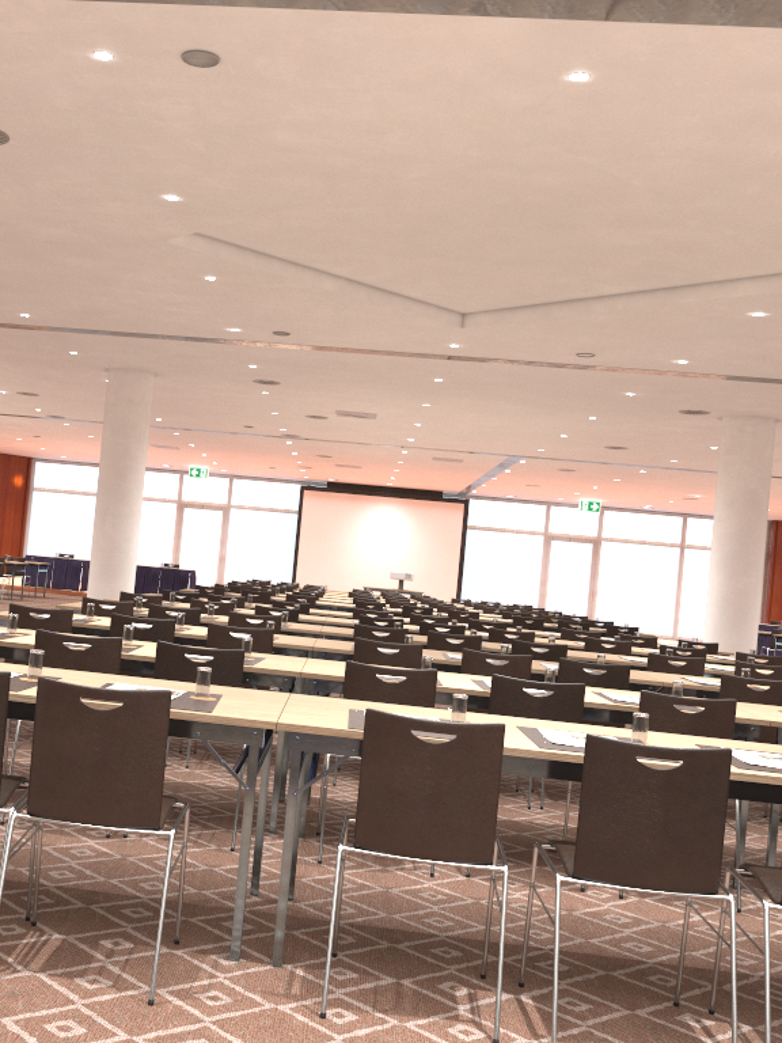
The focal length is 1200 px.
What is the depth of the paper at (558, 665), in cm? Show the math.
Opposite edges: (534, 667), (589, 668)
Physical size ≈ 38.0 cm
Size in the image = √((589 - 534)² + (668 - 667)²) = 55 px
Depth = focal length · physical size / size in the image = 1200 · 38.0 / 55 = 829.1 cm
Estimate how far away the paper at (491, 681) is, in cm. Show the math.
Opposite edges: (477, 682), (538, 682)
Physical size ≈ 31.8 cm
Size in the image = 538 - 477 = 61 px
Depth = focal length · physical size / size in the image = 1200 · 31.8 / 61 = 625.6 cm
